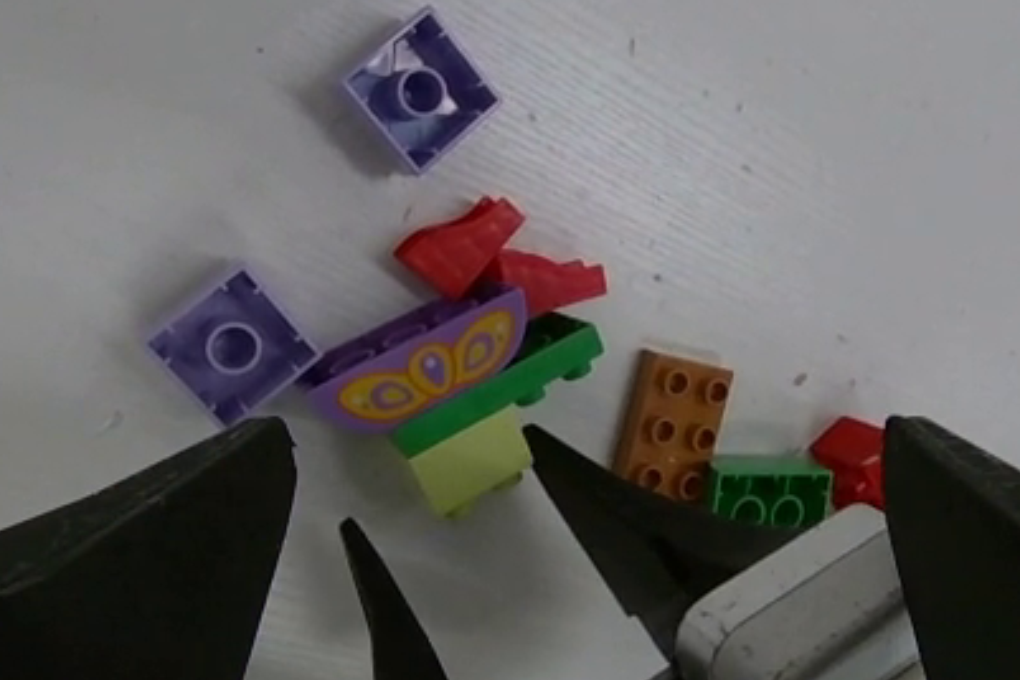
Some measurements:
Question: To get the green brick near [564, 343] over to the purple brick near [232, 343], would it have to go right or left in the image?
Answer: left

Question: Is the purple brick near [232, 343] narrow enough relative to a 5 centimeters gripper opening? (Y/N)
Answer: Y

